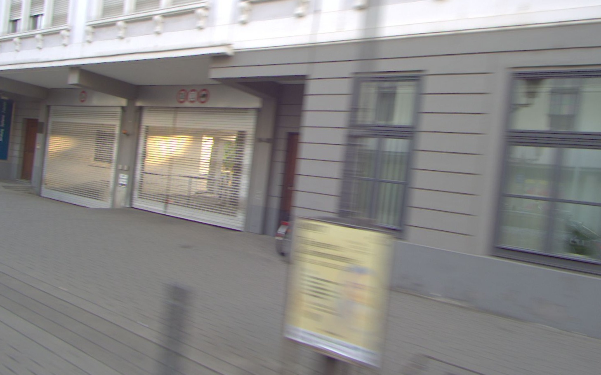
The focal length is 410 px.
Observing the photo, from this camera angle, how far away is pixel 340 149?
6.87 m

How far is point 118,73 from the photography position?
11.2 metres

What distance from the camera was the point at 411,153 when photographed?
6236 mm

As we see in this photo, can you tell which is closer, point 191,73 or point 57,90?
point 191,73

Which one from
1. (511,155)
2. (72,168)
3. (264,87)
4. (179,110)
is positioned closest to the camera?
(511,155)

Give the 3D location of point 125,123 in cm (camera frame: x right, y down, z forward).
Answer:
(-554, -195, 1306)

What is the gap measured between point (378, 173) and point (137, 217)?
7.17 m

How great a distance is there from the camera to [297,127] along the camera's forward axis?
9.75m

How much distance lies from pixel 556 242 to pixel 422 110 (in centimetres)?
253

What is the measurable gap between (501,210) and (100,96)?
13039 millimetres

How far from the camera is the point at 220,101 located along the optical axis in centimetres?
1091

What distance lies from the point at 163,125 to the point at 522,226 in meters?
9.89

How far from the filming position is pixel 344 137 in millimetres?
6834

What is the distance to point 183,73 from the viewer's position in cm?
1018

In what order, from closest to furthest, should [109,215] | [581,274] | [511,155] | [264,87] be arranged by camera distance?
[581,274], [511,155], [264,87], [109,215]

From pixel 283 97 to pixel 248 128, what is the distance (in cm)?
120

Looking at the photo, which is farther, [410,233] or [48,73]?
[48,73]

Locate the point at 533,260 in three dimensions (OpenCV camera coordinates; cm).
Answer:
(306, 92, 528)

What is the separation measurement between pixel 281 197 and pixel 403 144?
3.92 metres

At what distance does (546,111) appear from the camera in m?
5.85

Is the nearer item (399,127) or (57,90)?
(399,127)

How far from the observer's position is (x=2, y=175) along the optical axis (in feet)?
55.8

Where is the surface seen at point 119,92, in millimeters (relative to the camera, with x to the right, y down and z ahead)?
(-5413, -2734, 12357)
